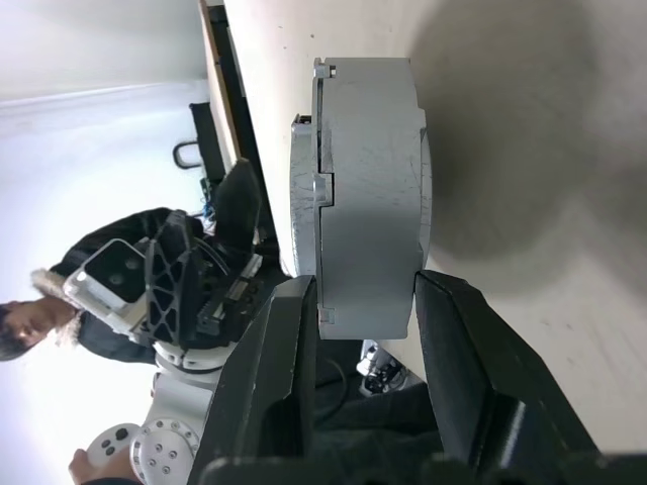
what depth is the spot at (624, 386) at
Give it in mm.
108 mm.
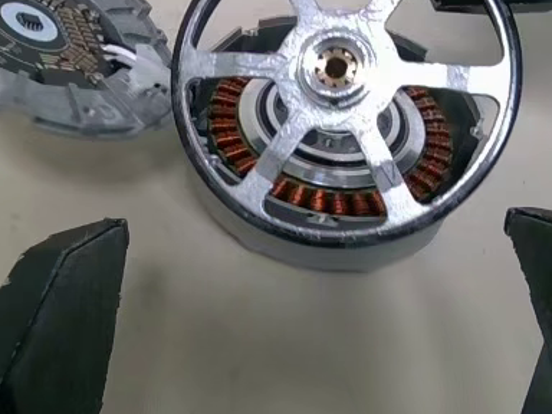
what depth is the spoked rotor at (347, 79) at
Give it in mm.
122 mm.
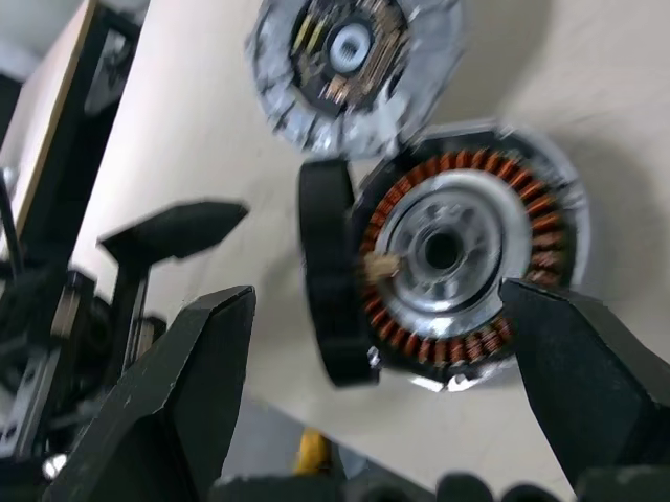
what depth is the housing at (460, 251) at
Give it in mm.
144 mm.
